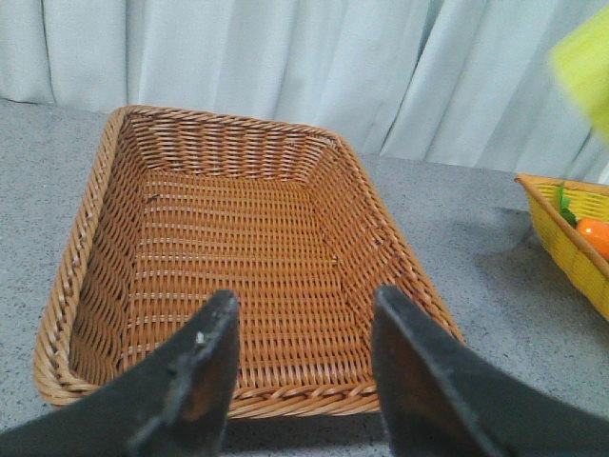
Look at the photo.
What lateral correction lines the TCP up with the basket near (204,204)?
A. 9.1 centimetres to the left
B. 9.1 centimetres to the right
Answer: A
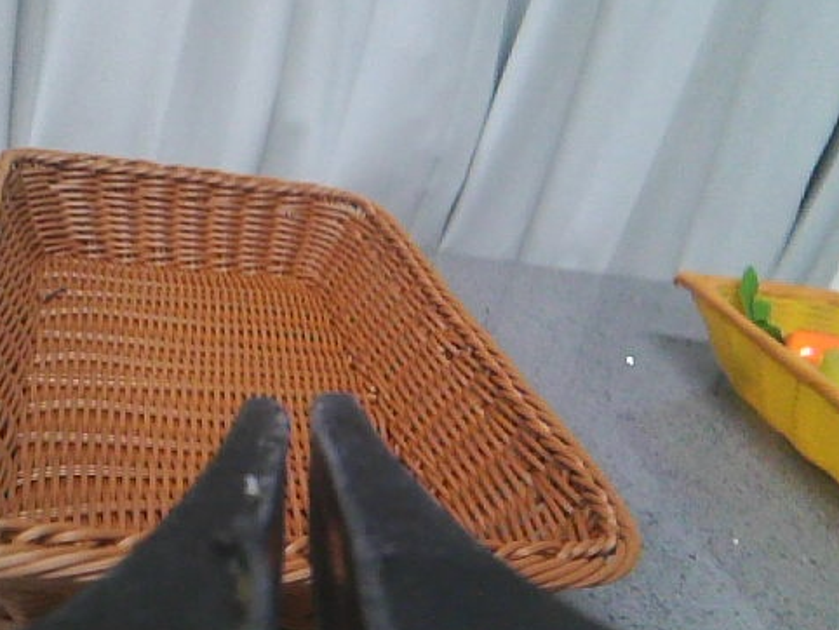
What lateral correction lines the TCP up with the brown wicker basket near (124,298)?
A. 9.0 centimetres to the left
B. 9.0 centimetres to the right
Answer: A
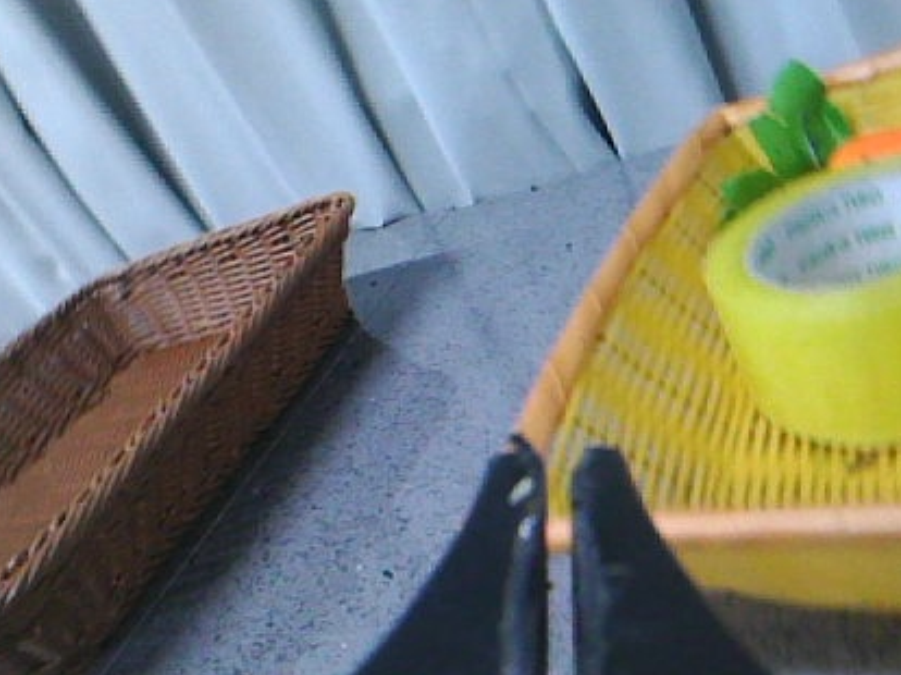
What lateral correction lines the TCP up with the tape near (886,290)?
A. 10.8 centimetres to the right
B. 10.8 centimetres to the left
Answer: A
